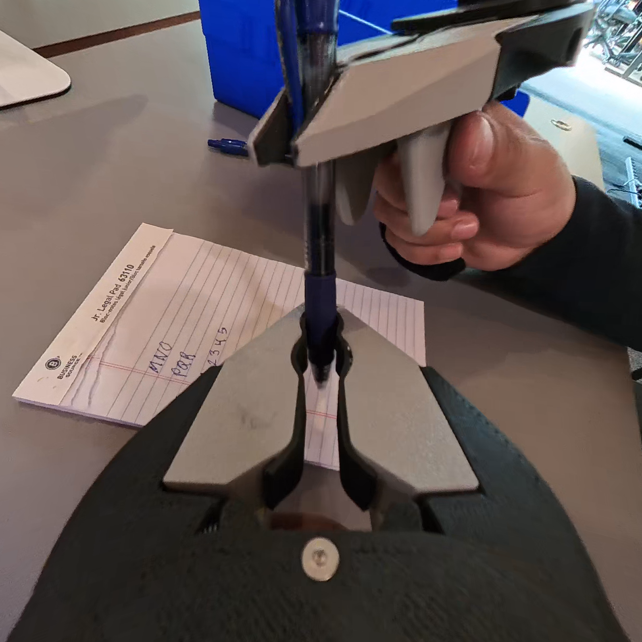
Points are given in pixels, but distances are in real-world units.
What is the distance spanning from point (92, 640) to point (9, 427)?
0.15 meters

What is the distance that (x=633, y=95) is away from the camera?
404.2 centimetres

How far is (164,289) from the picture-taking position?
19.9 cm

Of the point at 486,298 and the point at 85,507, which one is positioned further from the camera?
the point at 486,298

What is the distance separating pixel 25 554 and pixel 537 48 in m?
0.25

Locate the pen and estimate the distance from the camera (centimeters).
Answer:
(318, 219), 10.2 centimeters

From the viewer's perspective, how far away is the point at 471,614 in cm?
4.2

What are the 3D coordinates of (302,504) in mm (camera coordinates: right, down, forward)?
(-9, 88, 148)

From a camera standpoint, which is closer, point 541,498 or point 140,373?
point 541,498

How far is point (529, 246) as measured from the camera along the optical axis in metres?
0.20

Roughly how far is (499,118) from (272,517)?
0.699 feet

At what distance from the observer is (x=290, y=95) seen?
8.4 cm

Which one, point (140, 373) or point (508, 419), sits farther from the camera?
point (508, 419)

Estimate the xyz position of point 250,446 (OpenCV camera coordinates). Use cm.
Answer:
(-1.6, 2.9, 7.0)

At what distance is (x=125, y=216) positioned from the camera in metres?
0.23

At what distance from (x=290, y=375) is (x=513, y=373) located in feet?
0.64

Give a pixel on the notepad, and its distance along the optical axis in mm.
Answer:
[206, 318], 194 mm

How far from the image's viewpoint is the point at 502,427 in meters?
0.20

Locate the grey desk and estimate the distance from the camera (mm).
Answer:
(66, 202), 222 mm

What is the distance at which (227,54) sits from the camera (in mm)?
300
